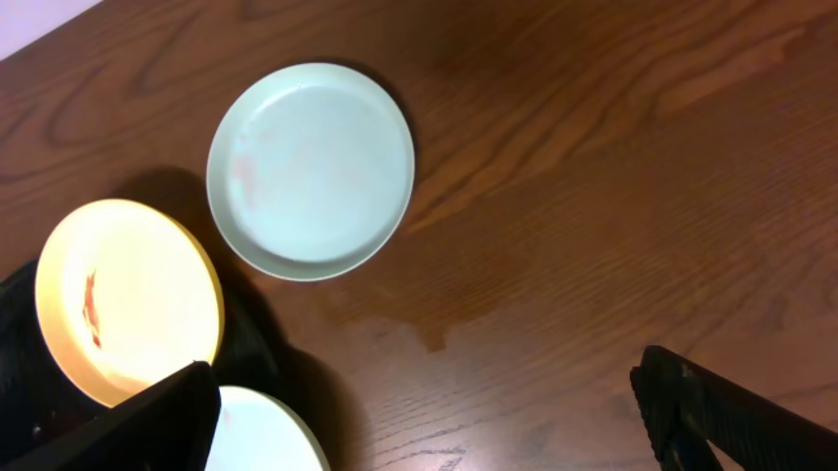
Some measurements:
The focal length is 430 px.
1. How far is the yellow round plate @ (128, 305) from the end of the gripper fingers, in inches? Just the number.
15.5
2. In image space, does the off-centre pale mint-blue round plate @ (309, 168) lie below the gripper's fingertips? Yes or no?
No
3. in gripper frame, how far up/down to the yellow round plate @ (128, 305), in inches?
down 5.9
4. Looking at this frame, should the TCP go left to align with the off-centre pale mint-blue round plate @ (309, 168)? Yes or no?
Yes
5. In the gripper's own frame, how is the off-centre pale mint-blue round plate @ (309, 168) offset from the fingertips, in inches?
left 3.7, down 1.2, forward 11.3
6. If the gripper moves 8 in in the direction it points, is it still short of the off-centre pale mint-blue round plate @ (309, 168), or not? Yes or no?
Yes
